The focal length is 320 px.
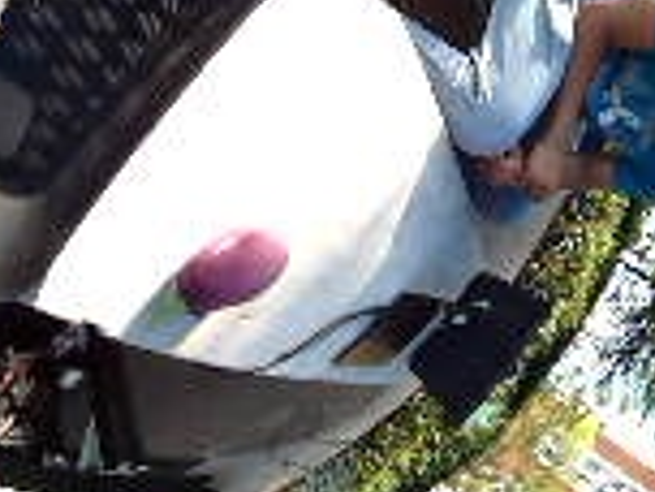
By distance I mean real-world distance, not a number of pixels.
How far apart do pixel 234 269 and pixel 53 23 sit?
11.20 inches

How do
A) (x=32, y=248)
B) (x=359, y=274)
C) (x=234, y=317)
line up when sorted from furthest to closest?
1. (x=359, y=274)
2. (x=234, y=317)
3. (x=32, y=248)

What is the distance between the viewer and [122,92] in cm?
18.3

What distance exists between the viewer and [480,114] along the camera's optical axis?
55.9 centimetres

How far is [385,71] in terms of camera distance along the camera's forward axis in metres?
0.40

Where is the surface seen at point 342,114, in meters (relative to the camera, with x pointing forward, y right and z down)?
(0.396, 0.024, -0.162)

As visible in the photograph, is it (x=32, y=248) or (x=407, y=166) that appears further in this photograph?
(x=407, y=166)

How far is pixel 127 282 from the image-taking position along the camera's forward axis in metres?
0.36

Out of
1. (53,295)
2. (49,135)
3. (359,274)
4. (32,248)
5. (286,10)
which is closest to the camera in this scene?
(32,248)

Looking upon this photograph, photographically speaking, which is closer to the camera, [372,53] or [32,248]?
[32,248]

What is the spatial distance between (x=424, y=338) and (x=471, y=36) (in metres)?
1.06

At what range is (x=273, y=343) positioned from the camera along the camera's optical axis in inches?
24.71

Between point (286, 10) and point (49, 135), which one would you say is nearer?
point (49, 135)

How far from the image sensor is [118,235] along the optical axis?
0.31 m

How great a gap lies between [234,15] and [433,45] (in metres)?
0.62

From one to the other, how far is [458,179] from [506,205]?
0.20m

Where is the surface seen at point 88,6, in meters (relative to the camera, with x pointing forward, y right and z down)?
(0.156, -0.184, -0.171)

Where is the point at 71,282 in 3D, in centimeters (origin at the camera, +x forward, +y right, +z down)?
(31.5, -28.3, 6.7)

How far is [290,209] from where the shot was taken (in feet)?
1.43

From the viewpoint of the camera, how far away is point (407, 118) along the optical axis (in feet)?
1.60

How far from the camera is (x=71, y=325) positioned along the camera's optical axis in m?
0.55

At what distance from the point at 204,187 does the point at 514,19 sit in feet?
2.17

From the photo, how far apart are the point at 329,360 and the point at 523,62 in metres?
0.76
